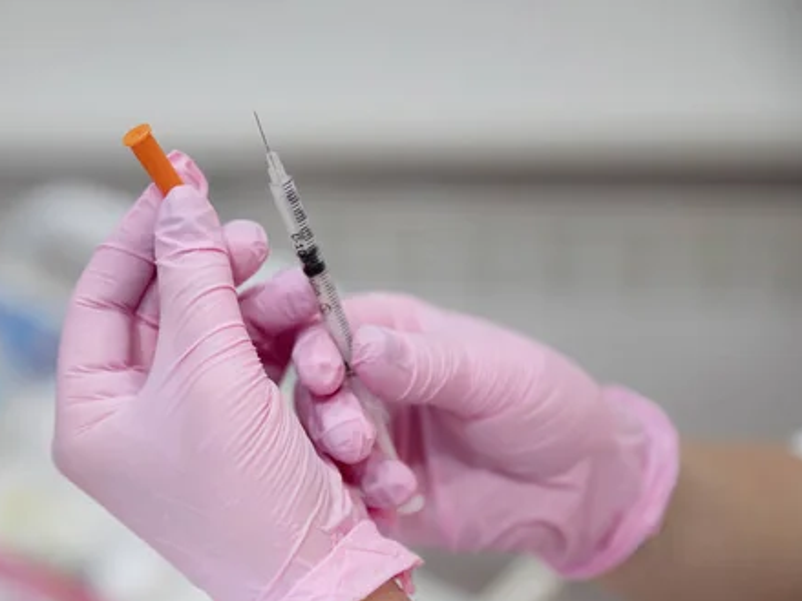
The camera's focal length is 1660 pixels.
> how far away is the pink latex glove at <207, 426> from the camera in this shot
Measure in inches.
20.9
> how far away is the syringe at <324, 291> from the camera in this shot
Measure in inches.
21.7
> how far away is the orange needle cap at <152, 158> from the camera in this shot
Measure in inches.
20.9
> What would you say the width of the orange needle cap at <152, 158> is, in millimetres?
8
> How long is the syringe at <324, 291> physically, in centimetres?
14.1
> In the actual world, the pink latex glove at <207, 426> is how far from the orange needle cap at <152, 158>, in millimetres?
88
